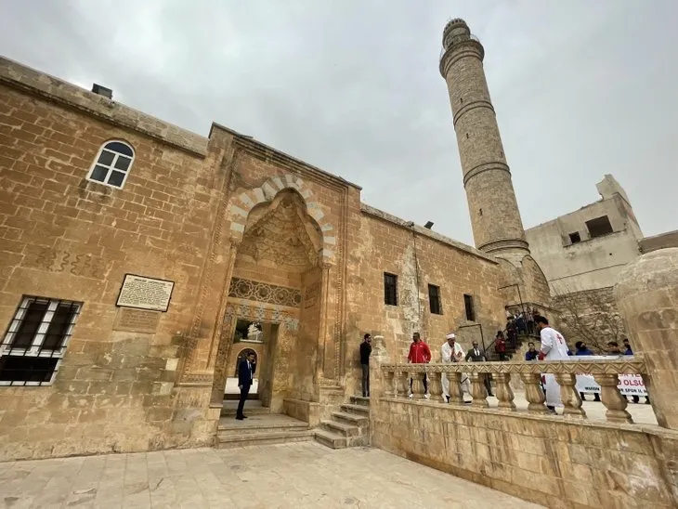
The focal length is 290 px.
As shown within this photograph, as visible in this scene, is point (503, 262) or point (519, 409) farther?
point (503, 262)

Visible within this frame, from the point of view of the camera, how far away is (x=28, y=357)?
4.79 m

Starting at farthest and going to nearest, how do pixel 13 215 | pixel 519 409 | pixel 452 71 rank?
1. pixel 452 71
2. pixel 13 215
3. pixel 519 409

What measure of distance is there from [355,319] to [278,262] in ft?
9.64

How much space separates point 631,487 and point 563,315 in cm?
1679

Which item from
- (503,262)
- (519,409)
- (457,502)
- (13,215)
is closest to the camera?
(457,502)

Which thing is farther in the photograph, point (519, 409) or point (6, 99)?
point (6, 99)

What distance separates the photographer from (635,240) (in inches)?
699

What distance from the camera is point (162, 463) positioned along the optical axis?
4480mm

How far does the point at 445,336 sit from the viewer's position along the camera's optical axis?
1044 cm

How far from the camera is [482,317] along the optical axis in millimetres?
11852

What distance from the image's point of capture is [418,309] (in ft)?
32.9

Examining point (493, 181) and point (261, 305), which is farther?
point (493, 181)

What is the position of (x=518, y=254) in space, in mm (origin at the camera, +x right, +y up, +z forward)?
(8705, -22, 14195)

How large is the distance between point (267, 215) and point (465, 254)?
8648 millimetres

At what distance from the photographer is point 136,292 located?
5.71 meters

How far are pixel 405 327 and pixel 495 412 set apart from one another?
5.45 metres

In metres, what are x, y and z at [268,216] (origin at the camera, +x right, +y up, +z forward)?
(-2.02, 1.09, 8.46)

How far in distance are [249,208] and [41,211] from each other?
3.85 m

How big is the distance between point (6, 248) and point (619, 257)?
26245mm

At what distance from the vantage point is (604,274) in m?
18.3

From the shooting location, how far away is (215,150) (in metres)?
7.50

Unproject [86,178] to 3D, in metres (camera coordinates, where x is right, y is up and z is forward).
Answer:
(-5.05, 1.52, 5.87)
